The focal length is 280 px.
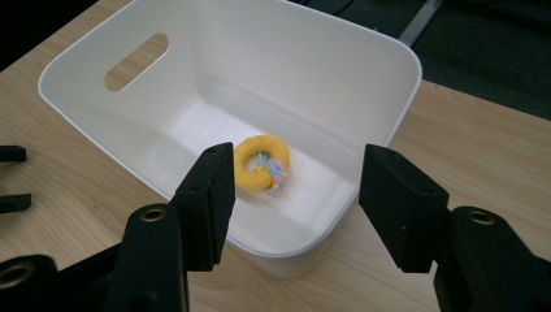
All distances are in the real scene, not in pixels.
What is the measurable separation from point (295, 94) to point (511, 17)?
1.552 m

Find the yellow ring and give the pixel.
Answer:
(260, 163)

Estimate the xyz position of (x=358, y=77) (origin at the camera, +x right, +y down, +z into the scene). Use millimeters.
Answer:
(72, -68, 245)

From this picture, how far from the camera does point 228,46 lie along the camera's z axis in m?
0.328

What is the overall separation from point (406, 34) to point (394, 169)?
143.3 cm

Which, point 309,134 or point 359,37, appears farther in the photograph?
point 309,134

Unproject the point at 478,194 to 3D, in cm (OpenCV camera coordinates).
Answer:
(21.0, 4.0, 28.8)

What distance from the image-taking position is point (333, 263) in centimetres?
27.0

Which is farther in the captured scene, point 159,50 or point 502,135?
point 159,50

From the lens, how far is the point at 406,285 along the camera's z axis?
25.5cm

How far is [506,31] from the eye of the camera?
4.129 feet

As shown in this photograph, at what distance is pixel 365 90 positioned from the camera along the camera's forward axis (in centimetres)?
24.9

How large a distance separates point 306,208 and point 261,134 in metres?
0.108

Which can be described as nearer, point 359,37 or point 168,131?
point 359,37

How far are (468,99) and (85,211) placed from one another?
1.571ft

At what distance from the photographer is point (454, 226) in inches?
2.61

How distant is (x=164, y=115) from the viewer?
1.148 feet

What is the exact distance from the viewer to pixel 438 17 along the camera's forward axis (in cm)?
133.9
